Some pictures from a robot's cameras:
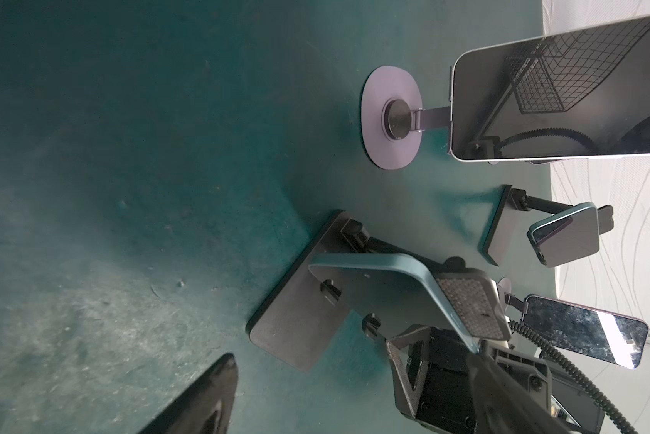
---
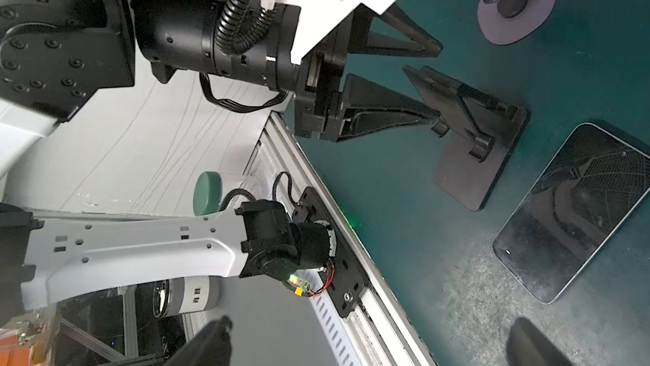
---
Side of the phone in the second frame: right.
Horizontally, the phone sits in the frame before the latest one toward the right.
